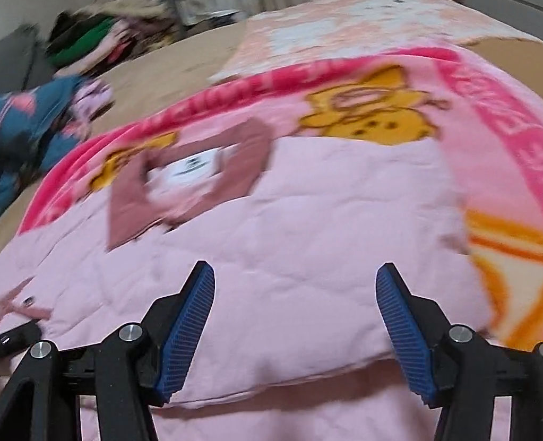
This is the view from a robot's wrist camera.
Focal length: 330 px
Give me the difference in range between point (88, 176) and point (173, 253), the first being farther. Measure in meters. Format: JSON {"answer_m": 0.282}
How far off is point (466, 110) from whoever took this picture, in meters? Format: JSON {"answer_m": 0.347}
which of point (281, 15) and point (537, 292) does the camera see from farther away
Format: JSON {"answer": "point (281, 15)"}
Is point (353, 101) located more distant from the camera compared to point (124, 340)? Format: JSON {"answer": true}
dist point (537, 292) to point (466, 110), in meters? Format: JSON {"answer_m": 0.267}
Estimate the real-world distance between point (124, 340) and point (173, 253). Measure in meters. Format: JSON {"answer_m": 0.200}
